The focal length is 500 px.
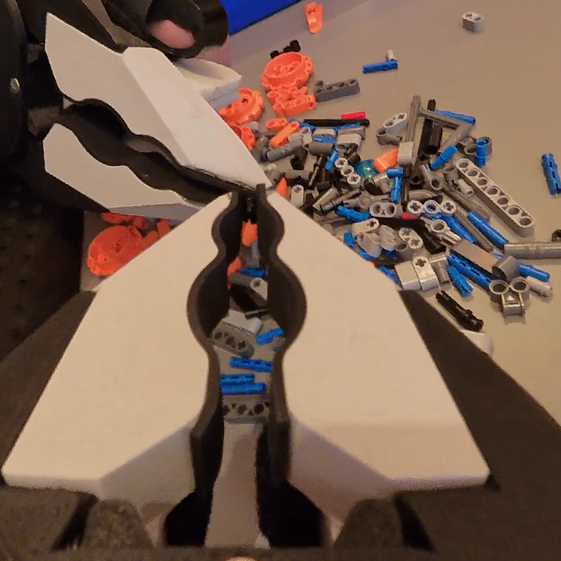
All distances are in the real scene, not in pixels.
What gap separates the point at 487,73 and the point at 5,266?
33.8 centimetres

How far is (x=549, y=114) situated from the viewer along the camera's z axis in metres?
0.28

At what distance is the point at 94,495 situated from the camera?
0.06 meters

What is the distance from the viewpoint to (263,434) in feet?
0.75

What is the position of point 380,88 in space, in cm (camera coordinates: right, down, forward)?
(6.7, -13.1, 33.7)

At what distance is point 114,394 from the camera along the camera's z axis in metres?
0.07

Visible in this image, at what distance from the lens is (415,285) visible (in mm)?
240

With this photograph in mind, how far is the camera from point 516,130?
0.913 feet

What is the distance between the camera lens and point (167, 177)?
170 millimetres

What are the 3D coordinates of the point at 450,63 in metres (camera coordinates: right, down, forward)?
(0.110, -0.143, 0.328)

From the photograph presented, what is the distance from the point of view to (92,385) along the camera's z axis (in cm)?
7.5

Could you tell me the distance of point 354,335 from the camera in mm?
87

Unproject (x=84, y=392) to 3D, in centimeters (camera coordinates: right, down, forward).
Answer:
(-2.9, 1.6, 7.4)
